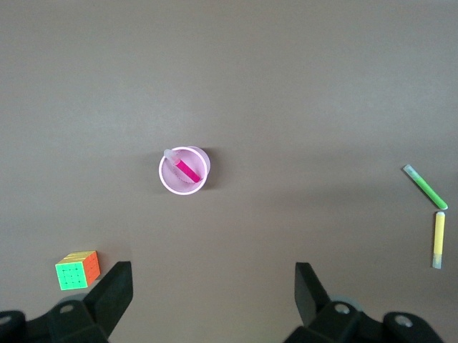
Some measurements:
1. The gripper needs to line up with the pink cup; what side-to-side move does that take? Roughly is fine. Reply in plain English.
Probably 11 centimeters left.
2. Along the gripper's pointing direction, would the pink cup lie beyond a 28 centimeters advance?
Yes.
